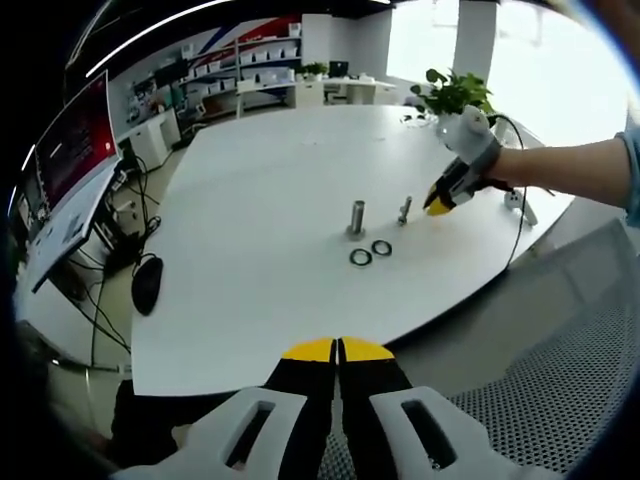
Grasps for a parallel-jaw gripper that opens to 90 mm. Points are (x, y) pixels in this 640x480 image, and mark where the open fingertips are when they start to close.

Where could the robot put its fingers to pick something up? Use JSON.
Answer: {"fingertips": [[343, 215], [370, 221]]}

